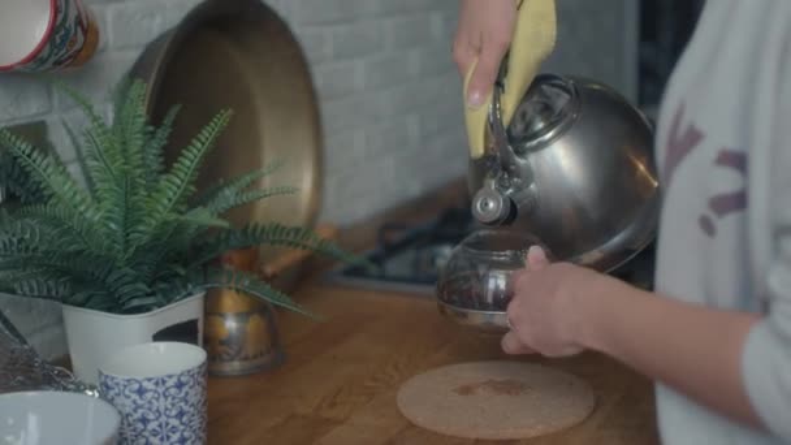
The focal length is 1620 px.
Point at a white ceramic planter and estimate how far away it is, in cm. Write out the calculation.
Position in the image: (128, 332)
Opposite edges: (68, 345), (202, 315)
Span in the image = sqrt((202 - 68)^2 + (345 - 315)^2) = 137 px
True span: about 13.6 cm
Depth = focal length * true span / span in the image = 1620 * 13.6 / 137 = 160.8 cm
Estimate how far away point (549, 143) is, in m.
1.642
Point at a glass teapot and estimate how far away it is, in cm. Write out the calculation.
Position in the image: (483, 277)
Opposite edges: (457, 323), (511, 230)
Span in the image = sqrt((511 - 457)^2 + (323 - 230)^2) = 108 px
True span: about 10.7 cm
Depth = focal length * true span / span in the image = 1620 * 10.7 / 108 = 160.5 cm
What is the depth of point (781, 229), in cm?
124.2
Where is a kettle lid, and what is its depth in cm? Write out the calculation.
Position in the image: (544, 111)
Opposite edges: (513, 146), (570, 80)
Span in the image = sqrt((570 - 513)^2 + (146 - 80)^2) = 87 px
True span: about 9.0 cm
Depth = focal length * true span / span in the image = 1620 * 9.0 / 87 = 167.6 cm
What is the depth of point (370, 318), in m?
1.947
